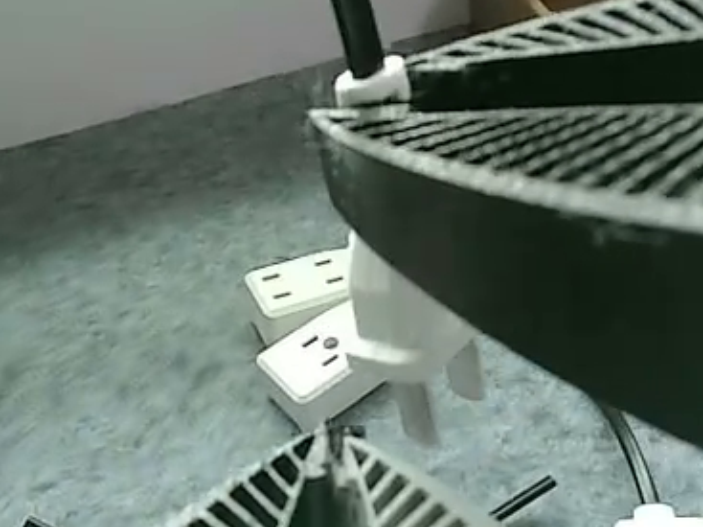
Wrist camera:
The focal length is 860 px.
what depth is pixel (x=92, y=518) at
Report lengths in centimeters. 28.3
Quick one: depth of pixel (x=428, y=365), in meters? 0.115
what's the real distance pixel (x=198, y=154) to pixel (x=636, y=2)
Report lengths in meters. 0.354
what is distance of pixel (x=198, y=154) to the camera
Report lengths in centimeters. 44.7
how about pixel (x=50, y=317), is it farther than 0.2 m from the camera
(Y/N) Y
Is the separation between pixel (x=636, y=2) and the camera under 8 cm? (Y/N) N
